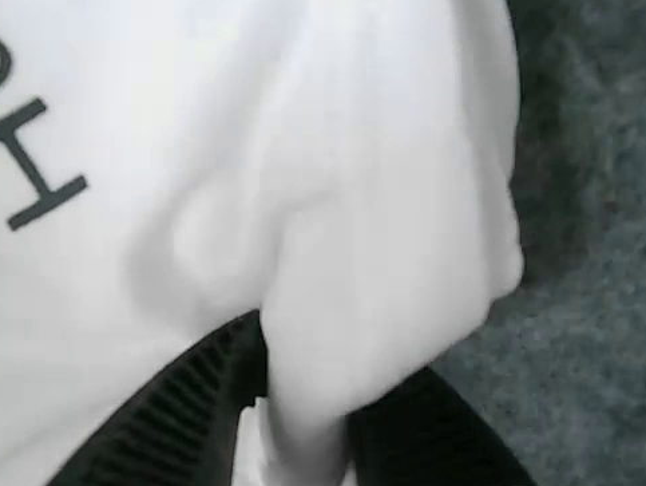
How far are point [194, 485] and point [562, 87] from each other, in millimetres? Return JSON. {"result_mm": 79}
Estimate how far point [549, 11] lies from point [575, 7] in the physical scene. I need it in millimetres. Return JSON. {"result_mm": 4}
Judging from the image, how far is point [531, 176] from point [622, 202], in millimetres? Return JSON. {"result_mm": 15}
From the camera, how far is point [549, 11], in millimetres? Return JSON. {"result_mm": 87}
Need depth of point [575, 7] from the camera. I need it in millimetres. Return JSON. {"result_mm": 87}
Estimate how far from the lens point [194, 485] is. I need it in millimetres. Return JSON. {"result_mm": 85}
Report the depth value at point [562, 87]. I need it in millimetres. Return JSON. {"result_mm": 91}
